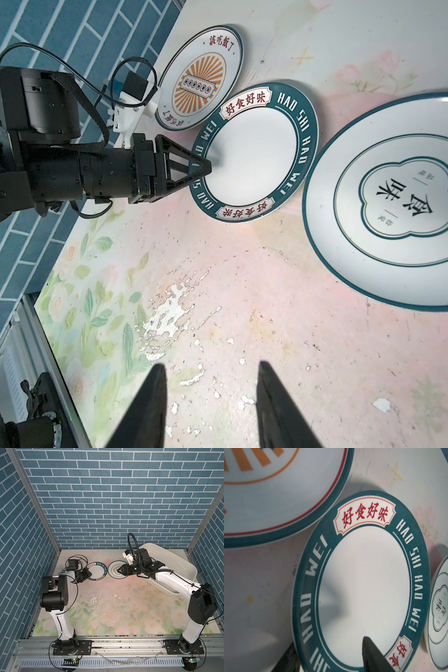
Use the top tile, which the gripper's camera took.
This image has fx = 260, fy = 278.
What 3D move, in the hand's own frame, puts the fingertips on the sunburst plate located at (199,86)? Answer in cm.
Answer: Left 1 centimeter / up 8 centimeters / forward 43 centimeters
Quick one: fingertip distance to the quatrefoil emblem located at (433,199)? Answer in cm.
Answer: 25 centimeters
